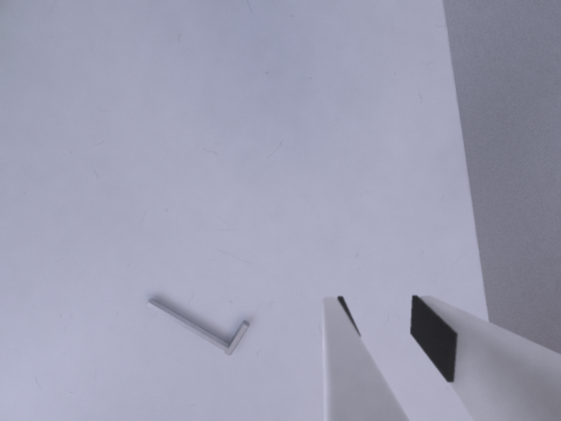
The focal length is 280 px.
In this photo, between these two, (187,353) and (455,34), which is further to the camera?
(455,34)

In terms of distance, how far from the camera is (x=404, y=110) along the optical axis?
167mm

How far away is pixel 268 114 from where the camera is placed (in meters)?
0.170

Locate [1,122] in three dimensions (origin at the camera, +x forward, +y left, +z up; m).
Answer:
(0.177, 0.175, 0.055)

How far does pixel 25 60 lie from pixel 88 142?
6.0 centimetres

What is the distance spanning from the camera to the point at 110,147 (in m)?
0.177

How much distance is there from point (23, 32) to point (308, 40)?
0.172 m

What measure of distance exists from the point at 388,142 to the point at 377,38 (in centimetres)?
5.9

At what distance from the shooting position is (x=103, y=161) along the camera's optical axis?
0.178 meters

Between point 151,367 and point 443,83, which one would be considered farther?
point 151,367

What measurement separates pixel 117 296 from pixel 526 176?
1363 mm

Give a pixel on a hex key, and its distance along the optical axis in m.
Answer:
(199,330), 0.186 m

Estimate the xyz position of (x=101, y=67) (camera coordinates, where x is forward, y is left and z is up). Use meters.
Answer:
(0.171, 0.108, 0.087)

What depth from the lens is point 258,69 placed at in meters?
0.167

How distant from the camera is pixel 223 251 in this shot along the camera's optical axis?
0.182m

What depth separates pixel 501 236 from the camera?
1.093 m

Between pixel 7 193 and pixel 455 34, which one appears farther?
pixel 455 34

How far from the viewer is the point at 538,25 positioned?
0.993 meters
